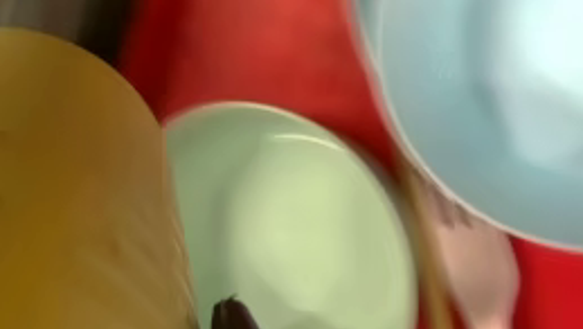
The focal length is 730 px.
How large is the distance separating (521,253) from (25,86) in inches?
8.56

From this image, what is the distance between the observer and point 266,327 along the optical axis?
12.75 inches

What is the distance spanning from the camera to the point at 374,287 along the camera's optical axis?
300 millimetres

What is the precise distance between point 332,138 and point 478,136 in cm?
5.3

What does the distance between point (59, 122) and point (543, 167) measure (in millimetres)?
205

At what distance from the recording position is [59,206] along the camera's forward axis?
0.07 meters

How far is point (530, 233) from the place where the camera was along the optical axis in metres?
0.23

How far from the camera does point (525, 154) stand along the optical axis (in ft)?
0.86

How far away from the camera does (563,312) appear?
0.893ft

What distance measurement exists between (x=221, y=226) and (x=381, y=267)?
72 millimetres

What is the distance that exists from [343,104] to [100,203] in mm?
217

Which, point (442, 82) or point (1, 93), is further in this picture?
point (442, 82)

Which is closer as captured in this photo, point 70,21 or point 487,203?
point 487,203

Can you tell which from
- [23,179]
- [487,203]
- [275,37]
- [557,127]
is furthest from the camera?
[275,37]

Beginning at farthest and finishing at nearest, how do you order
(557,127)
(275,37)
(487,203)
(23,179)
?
(275,37)
(557,127)
(487,203)
(23,179)

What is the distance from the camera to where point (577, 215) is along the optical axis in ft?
0.82

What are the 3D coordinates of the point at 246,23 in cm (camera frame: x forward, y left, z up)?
(30.4, 1.9, 5.9)

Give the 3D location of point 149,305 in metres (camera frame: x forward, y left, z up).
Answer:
(0.075, 0.015, -0.014)

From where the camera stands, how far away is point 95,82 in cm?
10.7

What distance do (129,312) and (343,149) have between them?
220 mm

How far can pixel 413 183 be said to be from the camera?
285 mm

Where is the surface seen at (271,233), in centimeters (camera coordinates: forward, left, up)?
(31.6, 1.0, -2.8)

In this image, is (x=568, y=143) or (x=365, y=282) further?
(x=365, y=282)
